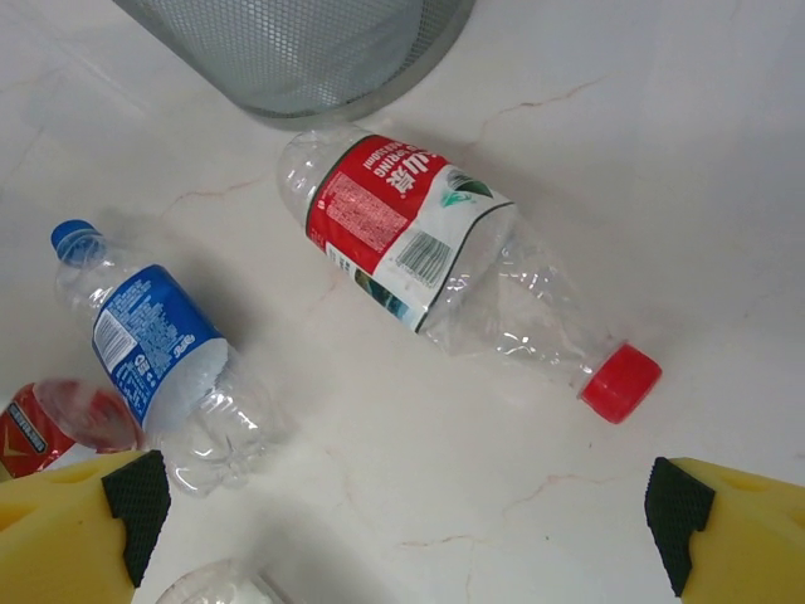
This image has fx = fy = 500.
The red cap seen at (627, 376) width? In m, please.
About 0.019 metres, judging by the image.
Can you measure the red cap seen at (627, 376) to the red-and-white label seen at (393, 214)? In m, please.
They're about 0.134 metres apart.
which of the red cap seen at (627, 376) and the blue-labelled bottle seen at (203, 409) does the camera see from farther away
The blue-labelled bottle is the more distant one.
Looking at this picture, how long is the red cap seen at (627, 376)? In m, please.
I'd guess 0.030 metres.
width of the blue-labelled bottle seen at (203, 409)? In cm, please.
That'd be about 6.9 centimetres.
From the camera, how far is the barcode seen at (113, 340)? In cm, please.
I'd estimate 29.7 centimetres.
